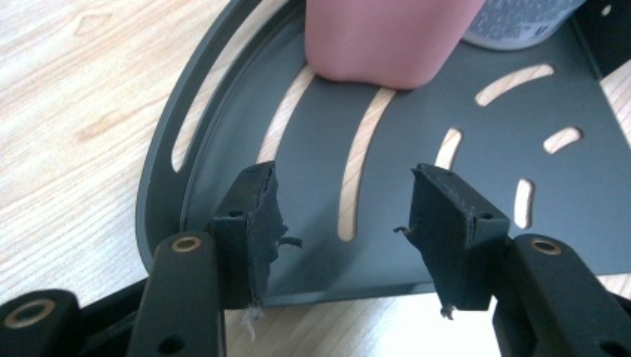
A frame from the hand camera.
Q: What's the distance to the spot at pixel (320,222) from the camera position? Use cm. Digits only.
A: 14.0
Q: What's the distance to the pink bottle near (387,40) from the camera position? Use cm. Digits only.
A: 13.3
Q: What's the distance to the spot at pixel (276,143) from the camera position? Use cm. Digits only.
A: 15.2
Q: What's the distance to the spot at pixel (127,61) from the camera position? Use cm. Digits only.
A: 16.3
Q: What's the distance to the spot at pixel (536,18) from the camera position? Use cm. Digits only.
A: 15.9
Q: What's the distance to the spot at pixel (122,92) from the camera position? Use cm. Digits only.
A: 15.7
